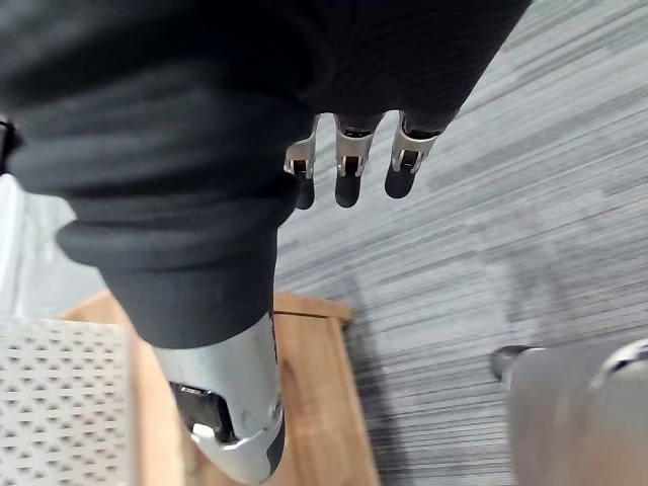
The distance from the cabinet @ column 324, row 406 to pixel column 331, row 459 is 5.8 cm.
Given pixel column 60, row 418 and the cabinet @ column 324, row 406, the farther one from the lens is the cabinet @ column 324, row 406.
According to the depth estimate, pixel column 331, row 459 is 37.0 cm from the camera.
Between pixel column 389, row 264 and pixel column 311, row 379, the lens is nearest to pixel column 311, row 379.
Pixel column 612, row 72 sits 48.3 cm from the camera.
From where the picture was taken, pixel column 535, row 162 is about 51.4 cm away.
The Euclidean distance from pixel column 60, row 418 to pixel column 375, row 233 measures 54.1 cm.
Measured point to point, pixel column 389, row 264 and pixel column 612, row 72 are 47.4 cm apart.
